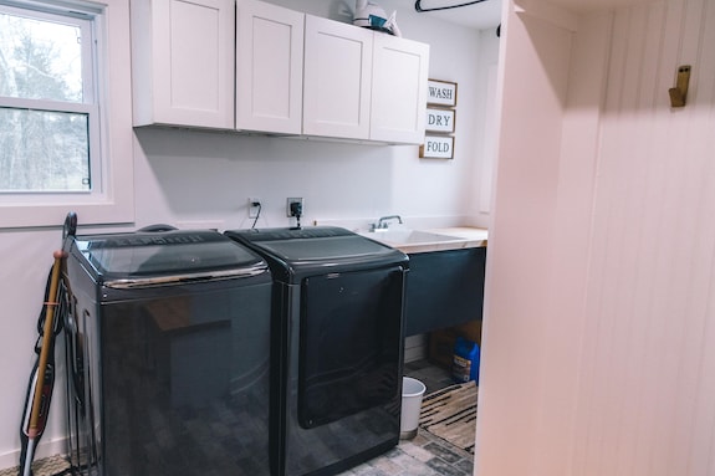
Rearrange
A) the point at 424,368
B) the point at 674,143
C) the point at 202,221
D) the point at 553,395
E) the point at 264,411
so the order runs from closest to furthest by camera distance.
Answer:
the point at 674,143
the point at 553,395
the point at 264,411
the point at 202,221
the point at 424,368

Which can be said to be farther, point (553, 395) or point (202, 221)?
point (202, 221)

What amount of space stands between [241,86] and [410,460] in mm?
1879

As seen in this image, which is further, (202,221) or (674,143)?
(202,221)

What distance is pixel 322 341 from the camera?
2.08 meters

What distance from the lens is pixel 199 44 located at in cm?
216

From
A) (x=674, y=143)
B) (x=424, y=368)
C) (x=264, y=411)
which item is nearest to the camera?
(x=674, y=143)

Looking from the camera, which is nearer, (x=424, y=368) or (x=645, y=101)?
(x=645, y=101)

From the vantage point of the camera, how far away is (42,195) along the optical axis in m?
2.20

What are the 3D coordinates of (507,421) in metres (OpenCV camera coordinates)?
(0.45, 0.55, 1.52)

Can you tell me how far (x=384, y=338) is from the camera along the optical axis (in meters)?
2.29

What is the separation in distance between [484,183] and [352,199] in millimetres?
1159

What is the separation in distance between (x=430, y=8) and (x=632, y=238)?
7.77ft

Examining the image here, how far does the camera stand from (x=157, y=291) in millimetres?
1658

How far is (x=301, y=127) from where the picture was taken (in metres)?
2.54

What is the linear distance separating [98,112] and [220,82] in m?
0.58

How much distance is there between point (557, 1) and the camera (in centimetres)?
138

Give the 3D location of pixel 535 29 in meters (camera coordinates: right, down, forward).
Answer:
(0.48, -0.56, 1.39)

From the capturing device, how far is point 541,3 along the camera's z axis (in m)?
1.37

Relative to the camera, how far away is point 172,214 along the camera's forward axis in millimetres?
2479

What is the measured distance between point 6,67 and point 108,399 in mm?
1490

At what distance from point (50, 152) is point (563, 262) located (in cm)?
215

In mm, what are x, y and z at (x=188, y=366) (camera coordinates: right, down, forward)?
(-590, 447, 1755)
